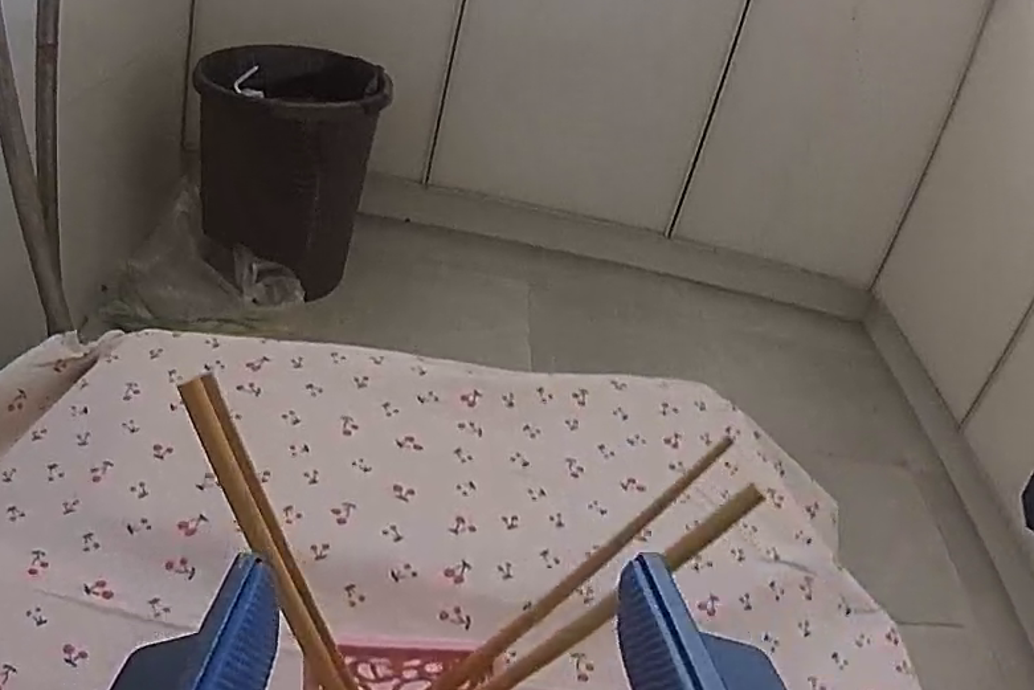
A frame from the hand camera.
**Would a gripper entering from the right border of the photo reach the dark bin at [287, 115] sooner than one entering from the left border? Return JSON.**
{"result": "no"}

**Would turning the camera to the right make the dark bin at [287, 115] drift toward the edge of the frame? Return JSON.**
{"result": "yes"}

